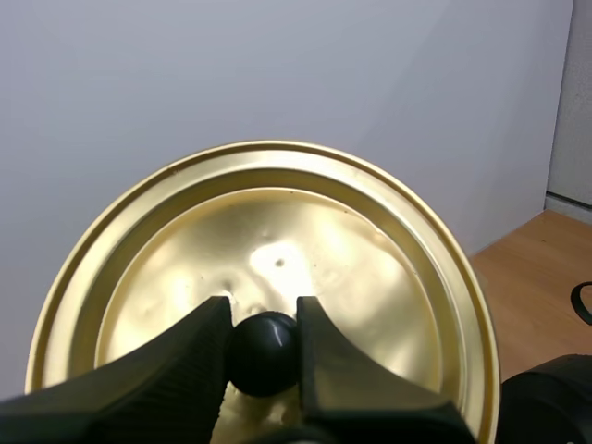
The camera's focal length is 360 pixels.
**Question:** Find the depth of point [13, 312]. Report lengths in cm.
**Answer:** That's 34.4 cm.

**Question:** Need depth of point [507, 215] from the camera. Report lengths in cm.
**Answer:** It's roughly 69.8 cm from the lens.

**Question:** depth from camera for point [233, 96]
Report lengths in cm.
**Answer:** Maybe 35.7 cm.

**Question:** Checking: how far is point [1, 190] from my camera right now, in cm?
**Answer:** 29.7 cm.

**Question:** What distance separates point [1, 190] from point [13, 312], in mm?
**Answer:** Best guess: 126 mm.

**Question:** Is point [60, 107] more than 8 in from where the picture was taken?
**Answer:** yes

